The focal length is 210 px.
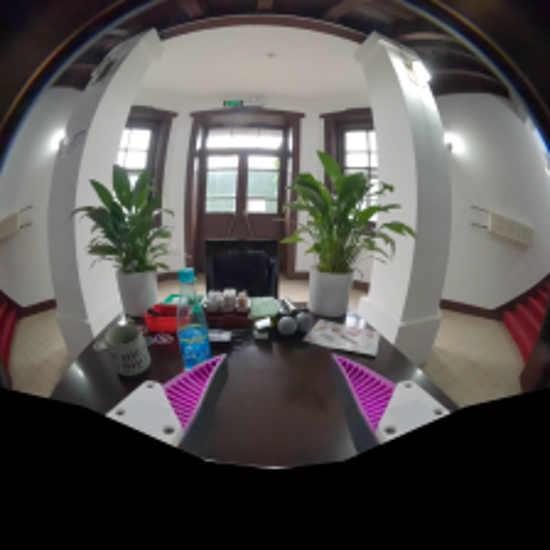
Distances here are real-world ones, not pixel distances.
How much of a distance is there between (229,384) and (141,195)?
0.590 metres

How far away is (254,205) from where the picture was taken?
362.5 cm

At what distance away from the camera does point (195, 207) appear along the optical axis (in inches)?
129.73

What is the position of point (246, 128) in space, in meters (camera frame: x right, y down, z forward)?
(-0.537, -2.630, 3.218)

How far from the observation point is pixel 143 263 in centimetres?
63.7

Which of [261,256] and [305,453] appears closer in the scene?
[305,453]

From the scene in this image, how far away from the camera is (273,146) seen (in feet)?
11.097

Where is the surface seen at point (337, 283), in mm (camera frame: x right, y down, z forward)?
(201, 32, 686)

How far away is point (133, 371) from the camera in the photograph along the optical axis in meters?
0.342

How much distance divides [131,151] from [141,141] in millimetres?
326

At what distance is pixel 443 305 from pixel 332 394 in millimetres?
3081

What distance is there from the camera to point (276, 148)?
11.136 ft

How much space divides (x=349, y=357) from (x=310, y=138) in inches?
140.86

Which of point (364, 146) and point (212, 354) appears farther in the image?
point (364, 146)

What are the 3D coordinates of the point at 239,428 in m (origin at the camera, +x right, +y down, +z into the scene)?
(-0.062, 0.259, 0.286)

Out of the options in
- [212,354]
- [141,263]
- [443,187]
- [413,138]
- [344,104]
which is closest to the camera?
[212,354]

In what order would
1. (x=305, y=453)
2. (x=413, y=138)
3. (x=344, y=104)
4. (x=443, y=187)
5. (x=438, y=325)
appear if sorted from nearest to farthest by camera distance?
(x=305, y=453), (x=413, y=138), (x=443, y=187), (x=438, y=325), (x=344, y=104)

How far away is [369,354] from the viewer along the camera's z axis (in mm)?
487

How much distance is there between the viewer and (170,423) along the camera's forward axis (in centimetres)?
6.0

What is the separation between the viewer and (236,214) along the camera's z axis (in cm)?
362.3

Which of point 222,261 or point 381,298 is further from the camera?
point 381,298

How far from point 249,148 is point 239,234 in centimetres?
158.6

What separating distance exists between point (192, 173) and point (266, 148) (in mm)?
1372
